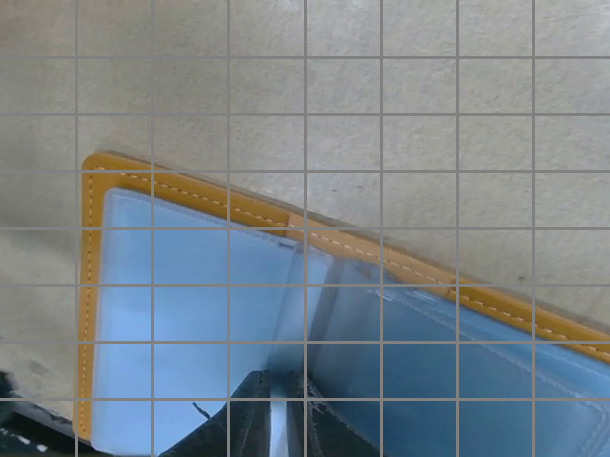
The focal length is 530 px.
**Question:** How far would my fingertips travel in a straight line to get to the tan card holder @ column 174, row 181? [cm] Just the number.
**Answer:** 6.4

